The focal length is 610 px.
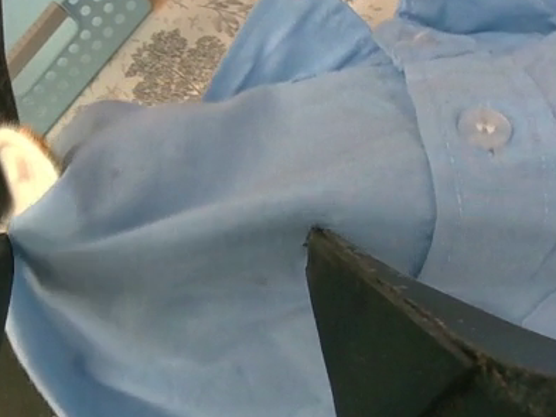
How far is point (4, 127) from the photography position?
14.1 cm

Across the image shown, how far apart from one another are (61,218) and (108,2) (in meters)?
0.386

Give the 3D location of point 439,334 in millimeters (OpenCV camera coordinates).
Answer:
(21, 17, 88)

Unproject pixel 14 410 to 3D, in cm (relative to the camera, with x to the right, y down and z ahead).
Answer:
(-18.2, 14.2, 40.8)

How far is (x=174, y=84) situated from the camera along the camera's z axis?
465 mm

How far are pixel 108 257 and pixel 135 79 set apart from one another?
371 mm

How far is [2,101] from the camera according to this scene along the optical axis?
150 millimetres

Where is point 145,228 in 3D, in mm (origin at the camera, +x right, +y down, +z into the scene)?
(-33, 5, 147)

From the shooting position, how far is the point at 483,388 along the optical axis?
7.5cm

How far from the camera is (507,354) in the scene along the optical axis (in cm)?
8.0

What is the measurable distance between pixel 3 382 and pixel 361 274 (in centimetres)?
38.9

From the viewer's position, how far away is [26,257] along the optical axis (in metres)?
0.139

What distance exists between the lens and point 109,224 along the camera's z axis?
0.140m

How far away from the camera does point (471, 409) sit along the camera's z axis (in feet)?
0.253

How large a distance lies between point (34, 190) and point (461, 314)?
9.7 centimetres

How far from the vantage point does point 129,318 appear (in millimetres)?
159
